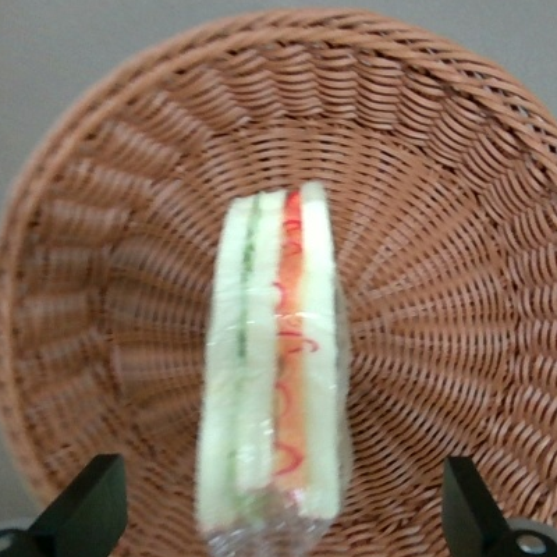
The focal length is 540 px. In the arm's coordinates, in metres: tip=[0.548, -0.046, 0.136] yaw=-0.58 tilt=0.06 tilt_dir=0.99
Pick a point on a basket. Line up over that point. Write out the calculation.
Basket: at (483, 262)
Spot straight below the gripper: (292, 438)
Offset right in the image ≈ 0.094 m
Offset up in the image ≈ 0.054 m
Image right, in the arm's axes = (cos(yaw), sin(yaw)) = (cos(-0.58), sin(-0.58)) = (0.836, -0.548)
Image up, in the arm's axes = (-sin(yaw), cos(yaw)) = (0.548, 0.836)
Move = offset right * image right + offset up * image up = 0.094 * (0.836, -0.548) + 0.054 * (0.548, 0.836) = (0.108, -0.006) m
New position = tip + move = (0.548, -0.046) + (0.108, -0.006) = (0.656, -0.052) m
Length of the move = sqrt(0.108^2 + (-0.006)^2) = 0.108 m
Lined up already (within 0.02 m)? 0.108 >= 0.02, so no
